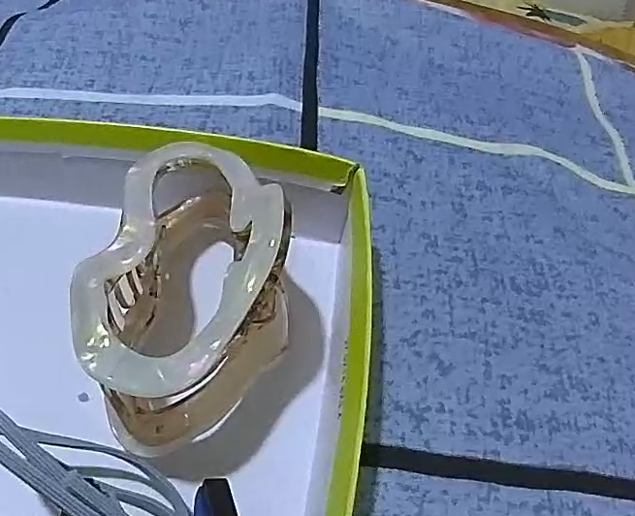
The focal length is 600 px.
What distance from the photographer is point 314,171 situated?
0.180 metres

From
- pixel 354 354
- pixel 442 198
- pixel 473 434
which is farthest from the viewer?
pixel 442 198

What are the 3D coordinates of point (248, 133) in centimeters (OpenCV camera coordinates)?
(-2.6, -5.1, 23.9)

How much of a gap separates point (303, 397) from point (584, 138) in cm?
22.1

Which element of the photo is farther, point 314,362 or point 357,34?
point 357,34

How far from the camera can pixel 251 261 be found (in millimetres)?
134

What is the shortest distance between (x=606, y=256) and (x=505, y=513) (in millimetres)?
127

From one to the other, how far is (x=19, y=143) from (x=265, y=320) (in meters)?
0.109

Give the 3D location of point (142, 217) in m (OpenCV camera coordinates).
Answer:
(-0.043, -0.011, 0.145)

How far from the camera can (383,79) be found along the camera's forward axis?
284 mm

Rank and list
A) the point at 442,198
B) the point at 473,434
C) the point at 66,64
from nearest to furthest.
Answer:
the point at 473,434, the point at 442,198, the point at 66,64

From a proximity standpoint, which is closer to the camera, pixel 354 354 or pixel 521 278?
pixel 354 354

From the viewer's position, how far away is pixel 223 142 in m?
0.178

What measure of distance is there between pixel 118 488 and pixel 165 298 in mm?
62

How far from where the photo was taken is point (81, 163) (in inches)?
7.26

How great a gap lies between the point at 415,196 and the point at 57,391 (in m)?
0.147

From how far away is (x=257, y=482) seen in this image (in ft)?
0.447

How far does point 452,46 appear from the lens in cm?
31.9

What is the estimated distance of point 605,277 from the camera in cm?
21.8

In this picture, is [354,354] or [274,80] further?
[274,80]

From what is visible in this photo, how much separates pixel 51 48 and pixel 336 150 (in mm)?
154

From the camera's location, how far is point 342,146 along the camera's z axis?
24.2 centimetres

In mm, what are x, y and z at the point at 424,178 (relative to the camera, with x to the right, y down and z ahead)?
(43, -32, 236)
